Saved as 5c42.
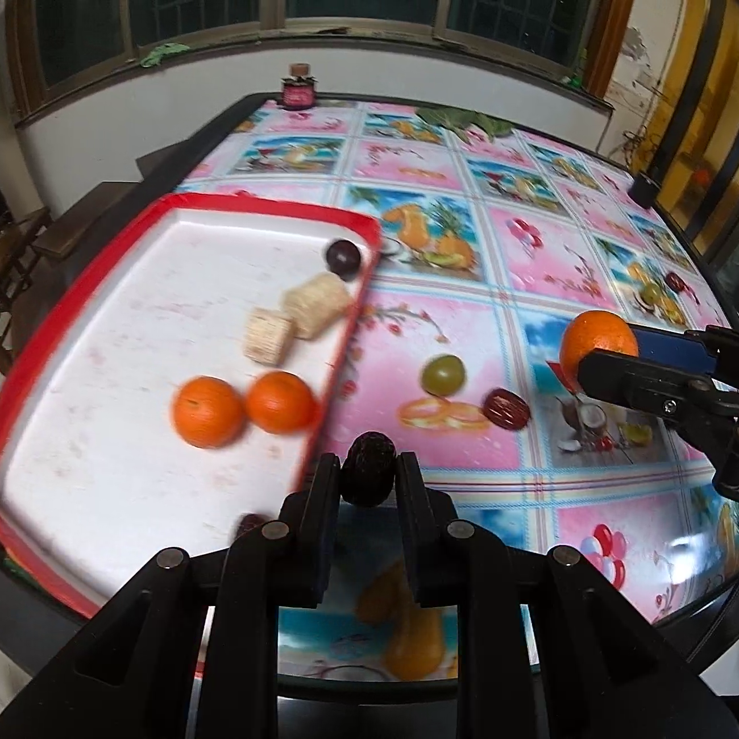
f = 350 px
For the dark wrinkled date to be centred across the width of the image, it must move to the left.
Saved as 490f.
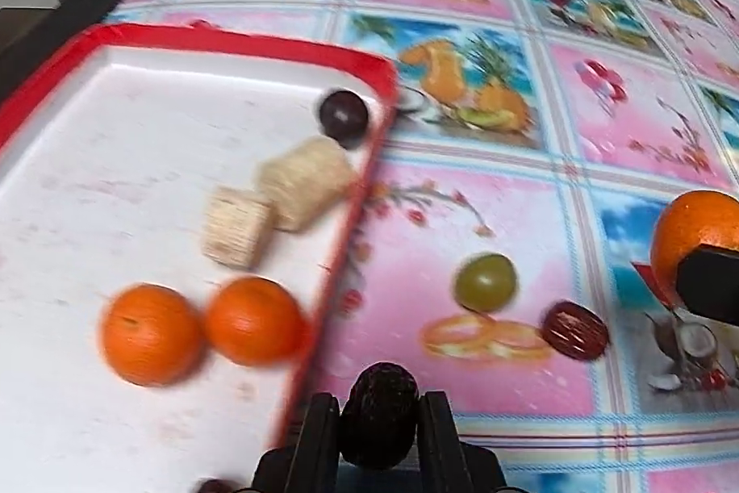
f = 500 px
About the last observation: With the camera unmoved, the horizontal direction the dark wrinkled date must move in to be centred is left.
